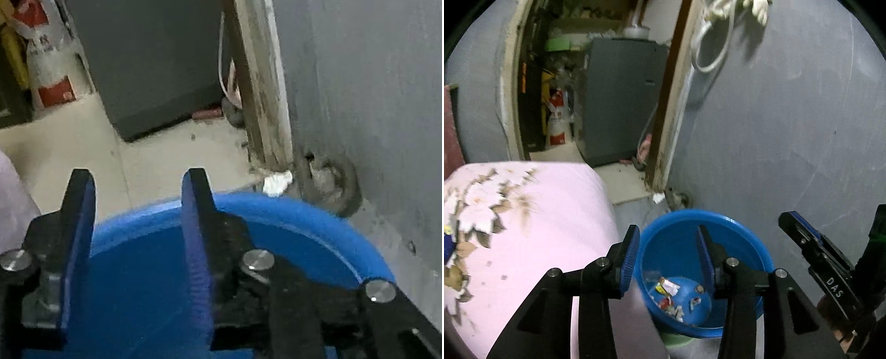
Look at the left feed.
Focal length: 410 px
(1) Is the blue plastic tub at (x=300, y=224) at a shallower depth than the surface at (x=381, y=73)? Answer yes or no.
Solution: yes
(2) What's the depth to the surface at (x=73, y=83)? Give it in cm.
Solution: 153.6
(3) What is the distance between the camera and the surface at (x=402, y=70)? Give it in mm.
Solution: 579
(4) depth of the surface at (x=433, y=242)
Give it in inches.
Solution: 25.7
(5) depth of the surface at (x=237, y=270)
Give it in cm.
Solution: 8.6
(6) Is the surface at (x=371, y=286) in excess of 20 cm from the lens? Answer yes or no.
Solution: no
